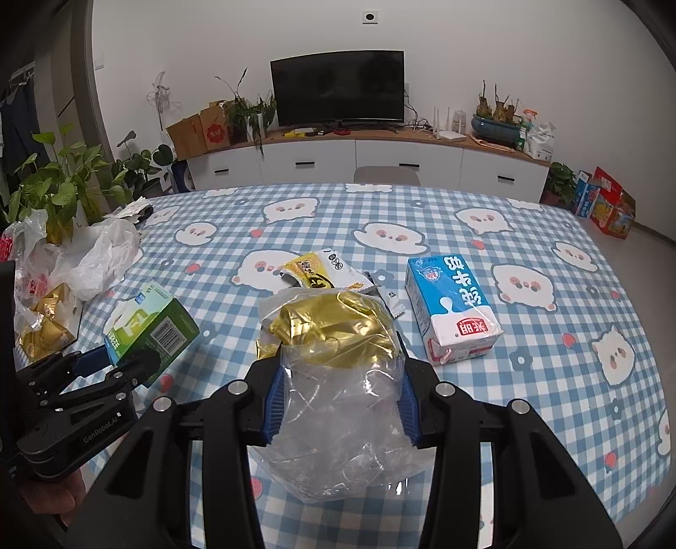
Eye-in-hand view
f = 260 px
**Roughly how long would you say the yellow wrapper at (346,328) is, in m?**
0.045 meters

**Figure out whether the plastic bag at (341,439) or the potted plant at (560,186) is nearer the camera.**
the plastic bag

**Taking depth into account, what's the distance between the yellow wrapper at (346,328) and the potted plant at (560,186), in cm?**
179.4 centimeters

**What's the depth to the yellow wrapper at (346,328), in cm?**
9.4 centimeters

